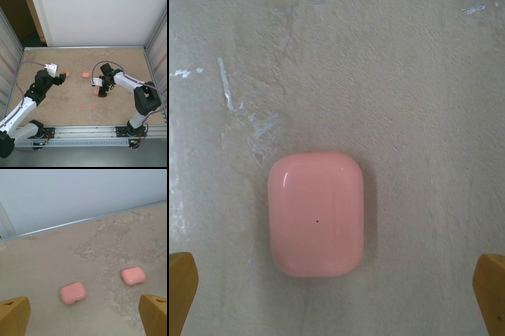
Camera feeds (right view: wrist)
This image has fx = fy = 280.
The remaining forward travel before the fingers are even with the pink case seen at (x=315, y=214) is 0.037 meters.
